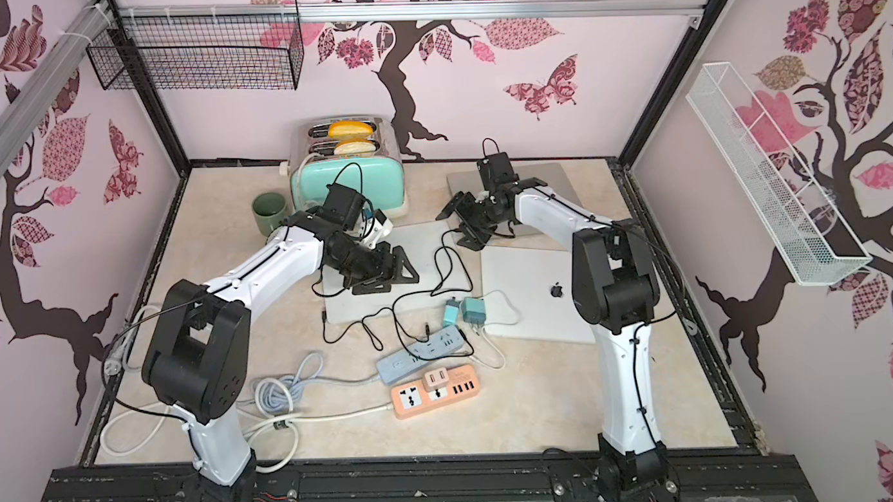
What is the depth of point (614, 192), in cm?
117.9
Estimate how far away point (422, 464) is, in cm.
79.0
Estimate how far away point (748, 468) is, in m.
0.785
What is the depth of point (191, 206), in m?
1.151
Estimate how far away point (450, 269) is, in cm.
100.7
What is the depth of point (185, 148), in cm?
123.8
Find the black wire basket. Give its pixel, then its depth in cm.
(252, 37), 95.2 cm
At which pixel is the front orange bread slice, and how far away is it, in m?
(344, 148), 0.996 m
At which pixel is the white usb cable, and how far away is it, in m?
(519, 318), 0.925 m
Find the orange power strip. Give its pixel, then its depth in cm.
(409, 399), 82.5 cm
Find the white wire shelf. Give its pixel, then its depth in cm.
(751, 154), 85.7 cm
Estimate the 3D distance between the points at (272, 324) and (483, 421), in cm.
44.4
